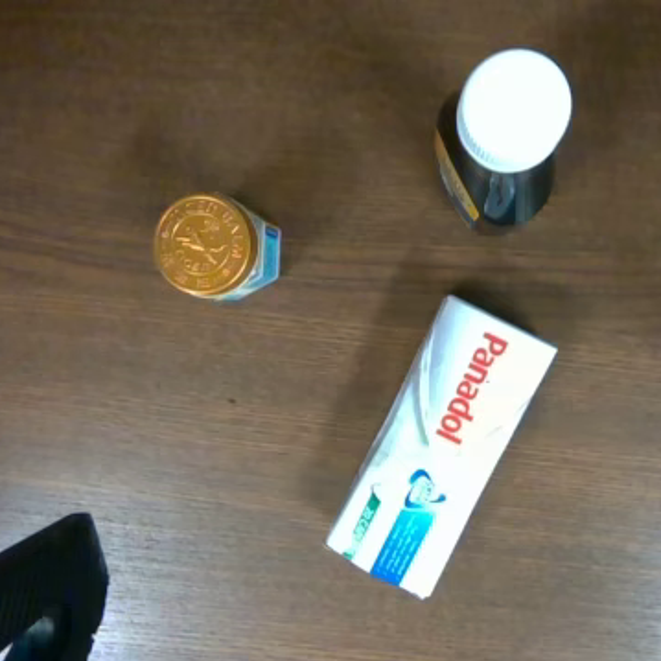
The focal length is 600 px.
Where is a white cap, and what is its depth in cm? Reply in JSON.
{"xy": [516, 92], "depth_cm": 16.2}
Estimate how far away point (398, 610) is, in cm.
28.5
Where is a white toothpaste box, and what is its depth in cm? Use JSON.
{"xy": [479, 367], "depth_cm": 24.6}
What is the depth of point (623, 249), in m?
0.269
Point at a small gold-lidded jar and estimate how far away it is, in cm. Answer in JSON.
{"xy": [218, 245], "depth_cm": 22.7}
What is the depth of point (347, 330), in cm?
27.8
